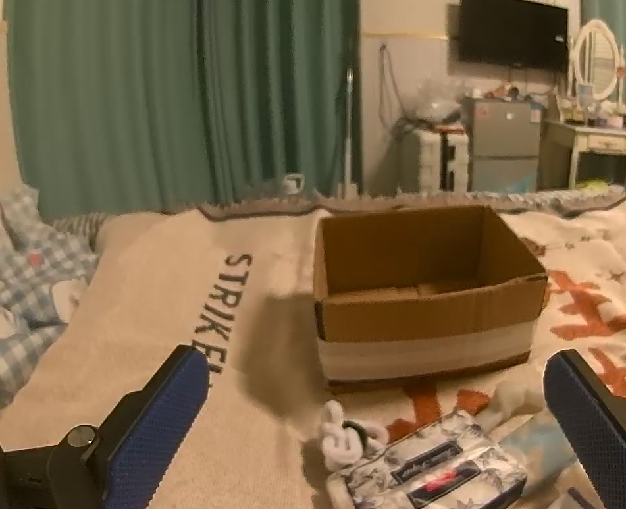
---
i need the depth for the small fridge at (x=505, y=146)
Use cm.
183

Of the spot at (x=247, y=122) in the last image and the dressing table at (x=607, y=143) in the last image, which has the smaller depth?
dressing table at (x=607, y=143) in the last image

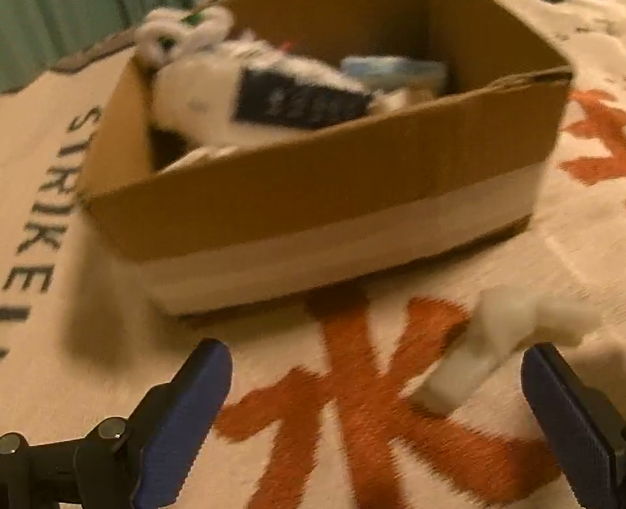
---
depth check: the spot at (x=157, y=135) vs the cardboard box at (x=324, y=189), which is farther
spot at (x=157, y=135)

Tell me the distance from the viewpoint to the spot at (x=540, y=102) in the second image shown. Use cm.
14

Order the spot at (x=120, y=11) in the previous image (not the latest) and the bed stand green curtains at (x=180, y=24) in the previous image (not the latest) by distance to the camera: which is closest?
spot at (x=120, y=11) in the previous image (not the latest)

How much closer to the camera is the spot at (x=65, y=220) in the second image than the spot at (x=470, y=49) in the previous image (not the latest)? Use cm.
164

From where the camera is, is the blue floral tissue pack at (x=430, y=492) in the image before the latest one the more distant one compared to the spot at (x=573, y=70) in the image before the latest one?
no

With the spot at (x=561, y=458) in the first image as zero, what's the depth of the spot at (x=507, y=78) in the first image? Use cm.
178

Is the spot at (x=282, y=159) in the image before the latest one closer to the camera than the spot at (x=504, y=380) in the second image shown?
no

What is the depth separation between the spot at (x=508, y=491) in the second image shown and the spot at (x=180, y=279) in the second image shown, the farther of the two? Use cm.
4

